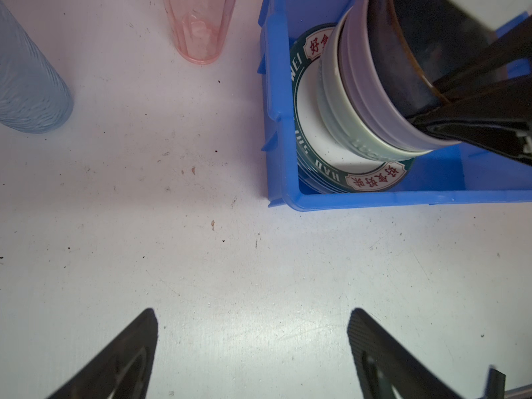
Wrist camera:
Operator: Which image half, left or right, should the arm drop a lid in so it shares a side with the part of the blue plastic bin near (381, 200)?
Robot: right
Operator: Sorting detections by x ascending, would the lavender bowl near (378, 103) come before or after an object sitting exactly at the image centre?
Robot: after
